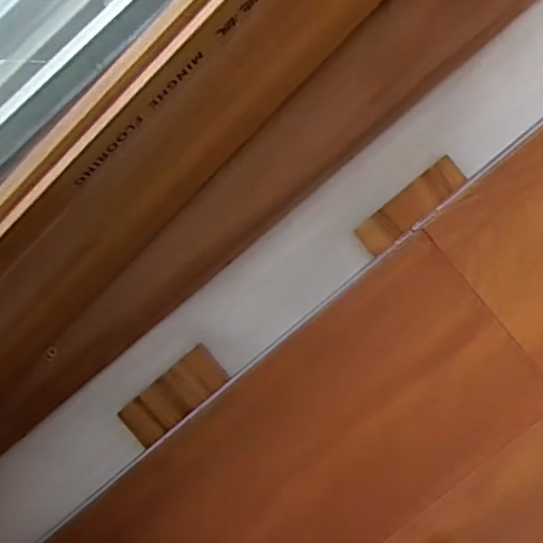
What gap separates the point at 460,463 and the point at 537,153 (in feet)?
0.697

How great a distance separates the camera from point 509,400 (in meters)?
0.403

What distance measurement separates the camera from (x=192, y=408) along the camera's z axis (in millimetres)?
436

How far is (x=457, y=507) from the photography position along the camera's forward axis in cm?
41.2

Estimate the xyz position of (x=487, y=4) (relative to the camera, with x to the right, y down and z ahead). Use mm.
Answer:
(143, -178, 397)

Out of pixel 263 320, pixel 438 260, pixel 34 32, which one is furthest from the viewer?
pixel 263 320

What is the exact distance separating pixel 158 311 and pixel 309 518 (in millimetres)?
183

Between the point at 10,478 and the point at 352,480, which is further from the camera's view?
the point at 10,478

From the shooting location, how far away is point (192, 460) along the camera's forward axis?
42.7 cm

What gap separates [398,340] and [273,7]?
22.2 centimetres

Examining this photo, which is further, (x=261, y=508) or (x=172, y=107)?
(x=261, y=508)

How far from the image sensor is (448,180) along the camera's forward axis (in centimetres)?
41.3

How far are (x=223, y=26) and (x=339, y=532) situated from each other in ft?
1.110

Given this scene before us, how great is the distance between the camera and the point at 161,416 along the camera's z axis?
0.441 metres

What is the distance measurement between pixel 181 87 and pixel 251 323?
20.3cm

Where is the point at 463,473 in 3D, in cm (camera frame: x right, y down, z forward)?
(13.1, 13.8, 40.8)

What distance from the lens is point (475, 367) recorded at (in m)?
0.401

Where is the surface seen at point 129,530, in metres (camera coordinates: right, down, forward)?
(-0.102, 0.186, 0.433)

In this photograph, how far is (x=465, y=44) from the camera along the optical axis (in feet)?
1.323

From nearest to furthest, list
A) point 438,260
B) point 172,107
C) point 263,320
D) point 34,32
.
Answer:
point 172,107 < point 34,32 < point 438,260 < point 263,320

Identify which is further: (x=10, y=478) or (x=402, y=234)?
(x=10, y=478)

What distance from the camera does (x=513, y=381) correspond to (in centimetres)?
40.2

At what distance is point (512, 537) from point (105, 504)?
0.934 feet
